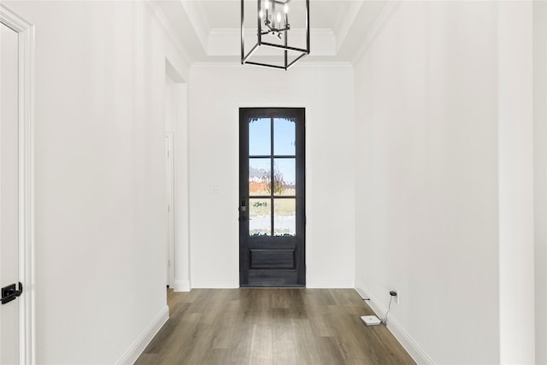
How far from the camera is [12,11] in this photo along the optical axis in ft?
4.35

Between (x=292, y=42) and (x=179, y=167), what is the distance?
1.96 metres

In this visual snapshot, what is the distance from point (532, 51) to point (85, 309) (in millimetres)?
2445

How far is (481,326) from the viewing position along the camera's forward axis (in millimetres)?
1694

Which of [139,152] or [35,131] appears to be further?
[139,152]

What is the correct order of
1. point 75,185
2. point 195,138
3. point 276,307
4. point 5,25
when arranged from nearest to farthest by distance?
point 5,25 → point 75,185 → point 276,307 → point 195,138

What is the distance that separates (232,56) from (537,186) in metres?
3.36

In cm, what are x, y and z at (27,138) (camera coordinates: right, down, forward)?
(-99, -17, 141)

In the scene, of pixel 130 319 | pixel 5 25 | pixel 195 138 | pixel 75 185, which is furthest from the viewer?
pixel 195 138

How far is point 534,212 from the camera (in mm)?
1519

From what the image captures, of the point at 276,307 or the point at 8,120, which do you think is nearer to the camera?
the point at 8,120

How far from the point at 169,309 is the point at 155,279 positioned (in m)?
0.77

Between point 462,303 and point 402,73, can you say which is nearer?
point 462,303

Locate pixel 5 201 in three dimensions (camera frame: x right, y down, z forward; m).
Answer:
(-1.00, 0.07, 1.31)

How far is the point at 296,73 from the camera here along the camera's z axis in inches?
170

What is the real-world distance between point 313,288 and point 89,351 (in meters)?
2.84

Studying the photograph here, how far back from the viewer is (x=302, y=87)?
14.1 ft

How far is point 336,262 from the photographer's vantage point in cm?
430

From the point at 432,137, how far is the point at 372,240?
1.61 meters

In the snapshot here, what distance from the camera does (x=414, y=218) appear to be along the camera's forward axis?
2467mm

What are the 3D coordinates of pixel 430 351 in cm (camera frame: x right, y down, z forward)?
(100, 108, 225)

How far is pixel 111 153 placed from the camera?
6.95ft

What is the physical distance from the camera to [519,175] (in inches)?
60.0
